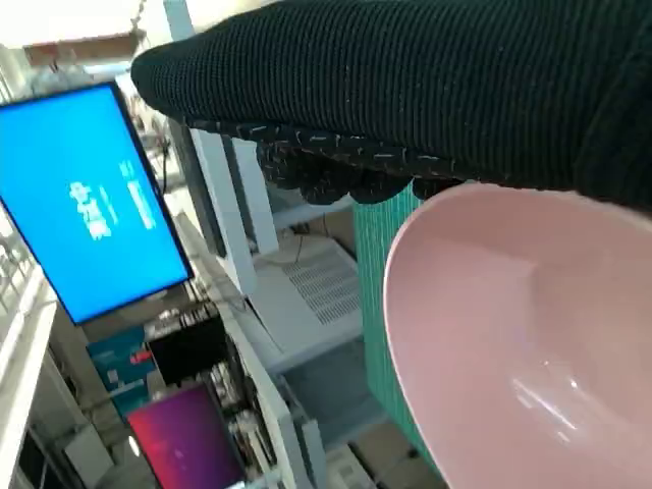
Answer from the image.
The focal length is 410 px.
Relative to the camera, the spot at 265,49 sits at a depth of 7.2 cm.
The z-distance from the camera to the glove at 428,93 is 6.2 cm.
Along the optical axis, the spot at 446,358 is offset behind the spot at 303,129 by 10.8 cm.
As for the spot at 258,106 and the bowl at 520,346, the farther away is the bowl at 520,346.
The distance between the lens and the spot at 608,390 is 15.5 cm.
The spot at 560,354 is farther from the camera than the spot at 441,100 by 10.7 cm.
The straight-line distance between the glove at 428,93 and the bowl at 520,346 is 15.1 cm.
